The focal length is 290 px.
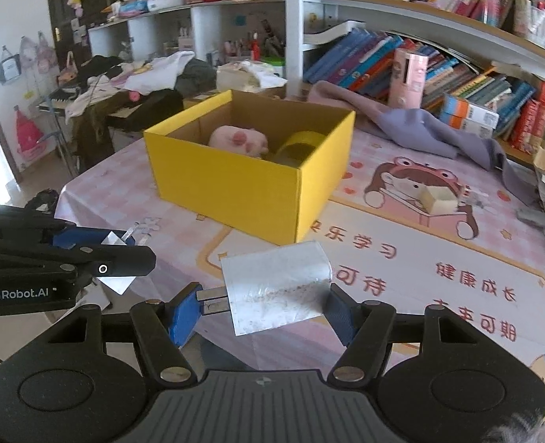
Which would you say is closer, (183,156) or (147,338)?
(147,338)

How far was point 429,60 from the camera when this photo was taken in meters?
0.584

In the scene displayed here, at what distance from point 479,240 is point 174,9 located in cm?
112.8

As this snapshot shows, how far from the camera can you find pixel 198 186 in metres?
0.378

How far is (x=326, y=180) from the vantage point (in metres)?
0.395

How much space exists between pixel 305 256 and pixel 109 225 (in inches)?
15.11

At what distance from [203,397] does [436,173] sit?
0.594m

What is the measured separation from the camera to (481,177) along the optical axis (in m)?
0.518

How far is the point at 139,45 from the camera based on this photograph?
1.042 m

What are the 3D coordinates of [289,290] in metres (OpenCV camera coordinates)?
(0.007, 0.028, 0.117)

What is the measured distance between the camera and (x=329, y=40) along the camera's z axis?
25.87 inches

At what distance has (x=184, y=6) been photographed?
2.612ft

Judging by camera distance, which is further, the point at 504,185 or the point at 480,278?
the point at 504,185

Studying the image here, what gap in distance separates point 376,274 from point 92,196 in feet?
1.557

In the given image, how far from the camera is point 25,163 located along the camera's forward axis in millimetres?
1882

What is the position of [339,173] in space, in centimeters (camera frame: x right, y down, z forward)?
(10.7, -7.7, 45.7)

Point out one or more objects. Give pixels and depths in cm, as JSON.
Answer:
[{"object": "yellow cardboard box", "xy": [240, 189], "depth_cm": 34.2}, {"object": "larger white power adapter", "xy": [278, 286], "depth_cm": 11.6}, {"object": "small cream box", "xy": [439, 199], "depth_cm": 40.8}, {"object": "yellow tape roll", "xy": [303, 143], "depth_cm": 42.0}, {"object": "pink plush toy", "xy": [238, 140], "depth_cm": 44.7}]

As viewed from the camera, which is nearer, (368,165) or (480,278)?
(480,278)
